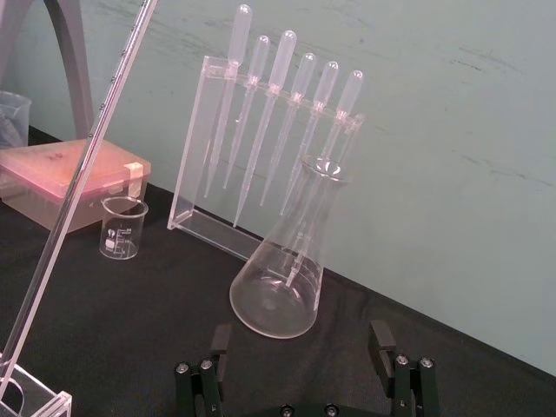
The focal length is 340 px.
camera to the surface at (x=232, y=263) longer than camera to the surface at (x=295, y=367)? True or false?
true
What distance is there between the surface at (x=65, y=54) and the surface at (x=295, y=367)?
My estimate is 0.385 metres.
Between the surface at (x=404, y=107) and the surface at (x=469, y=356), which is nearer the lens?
The surface at (x=469, y=356), I think.
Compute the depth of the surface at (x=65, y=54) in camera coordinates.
Estimated at 0.353 metres.
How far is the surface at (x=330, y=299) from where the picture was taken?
About 0.375 metres.
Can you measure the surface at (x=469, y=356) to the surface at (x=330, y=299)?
Estimated: 0.162 metres.
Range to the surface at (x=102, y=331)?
About 0.254 metres.
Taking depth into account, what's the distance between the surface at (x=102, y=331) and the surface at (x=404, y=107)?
It's about 0.537 metres.
